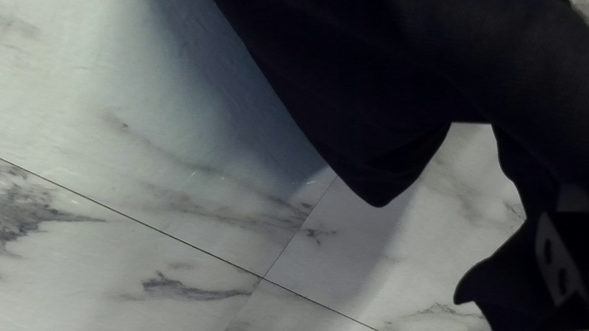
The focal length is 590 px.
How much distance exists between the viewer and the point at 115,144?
0.302 metres

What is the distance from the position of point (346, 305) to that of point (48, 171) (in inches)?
8.90

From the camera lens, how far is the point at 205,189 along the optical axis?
335 mm

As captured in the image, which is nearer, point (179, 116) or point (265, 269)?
point (179, 116)

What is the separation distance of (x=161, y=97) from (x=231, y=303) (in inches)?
5.60

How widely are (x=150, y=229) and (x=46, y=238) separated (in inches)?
1.96

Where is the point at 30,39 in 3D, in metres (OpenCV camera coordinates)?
(-0.111, -0.053, 0.268)

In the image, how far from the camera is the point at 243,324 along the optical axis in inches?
15.19

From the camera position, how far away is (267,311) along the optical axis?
0.392 m

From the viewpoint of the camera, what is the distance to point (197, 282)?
356 millimetres

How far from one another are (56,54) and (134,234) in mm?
101

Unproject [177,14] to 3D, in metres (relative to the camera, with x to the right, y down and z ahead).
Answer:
(-0.054, -0.071, 0.292)

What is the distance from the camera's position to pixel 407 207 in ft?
1.370

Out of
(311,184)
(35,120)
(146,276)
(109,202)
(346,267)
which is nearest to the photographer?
(35,120)

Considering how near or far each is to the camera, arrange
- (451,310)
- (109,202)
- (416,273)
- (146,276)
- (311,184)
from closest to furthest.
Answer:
(109,202) → (146,276) → (311,184) → (416,273) → (451,310)

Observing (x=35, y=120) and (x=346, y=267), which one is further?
(x=346, y=267)

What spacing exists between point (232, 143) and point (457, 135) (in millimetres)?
172

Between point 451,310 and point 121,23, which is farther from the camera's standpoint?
point 451,310

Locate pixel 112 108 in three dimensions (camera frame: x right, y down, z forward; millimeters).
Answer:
(-86, -27, 294)

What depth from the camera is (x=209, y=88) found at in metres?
0.313

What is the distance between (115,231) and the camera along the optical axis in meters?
0.319

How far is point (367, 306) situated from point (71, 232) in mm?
222

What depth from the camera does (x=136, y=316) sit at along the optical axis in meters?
0.344
